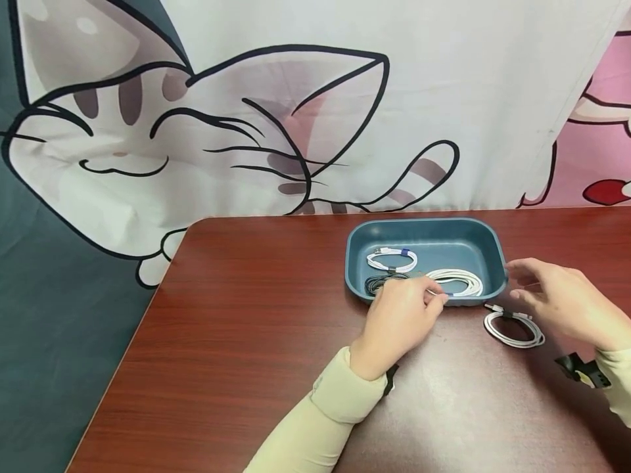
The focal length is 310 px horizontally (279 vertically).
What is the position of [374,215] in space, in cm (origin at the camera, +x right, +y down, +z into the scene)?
(12.4, -5.0, 63.1)

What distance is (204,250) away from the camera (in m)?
0.67

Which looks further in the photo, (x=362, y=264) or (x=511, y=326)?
(x=362, y=264)

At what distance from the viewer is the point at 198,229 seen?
0.73 m

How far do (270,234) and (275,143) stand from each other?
0.24 meters

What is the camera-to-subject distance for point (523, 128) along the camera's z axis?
410 millimetres

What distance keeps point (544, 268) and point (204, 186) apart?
57.2cm

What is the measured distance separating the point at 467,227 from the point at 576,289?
24.9 centimetres

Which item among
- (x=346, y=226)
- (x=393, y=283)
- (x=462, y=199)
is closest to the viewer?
(x=393, y=283)

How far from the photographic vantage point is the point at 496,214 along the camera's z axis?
1.876 feet

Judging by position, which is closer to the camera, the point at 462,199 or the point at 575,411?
the point at 575,411

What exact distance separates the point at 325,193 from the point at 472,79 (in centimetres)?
31.4

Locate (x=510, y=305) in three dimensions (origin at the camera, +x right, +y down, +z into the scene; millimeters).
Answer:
(301, 118, 438)

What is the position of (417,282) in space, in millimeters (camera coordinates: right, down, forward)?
(117, 58, 337)

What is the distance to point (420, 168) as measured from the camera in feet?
1.66

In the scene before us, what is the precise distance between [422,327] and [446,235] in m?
0.27

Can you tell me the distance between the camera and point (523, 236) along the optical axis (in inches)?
20.84

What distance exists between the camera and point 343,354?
0.33m

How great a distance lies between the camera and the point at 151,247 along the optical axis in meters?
0.61

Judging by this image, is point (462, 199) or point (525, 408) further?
point (462, 199)

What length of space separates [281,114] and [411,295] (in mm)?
332

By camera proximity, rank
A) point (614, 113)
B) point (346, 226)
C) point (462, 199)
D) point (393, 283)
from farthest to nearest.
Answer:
point (346, 226) > point (462, 199) > point (614, 113) > point (393, 283)

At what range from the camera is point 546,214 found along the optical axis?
21.40 inches
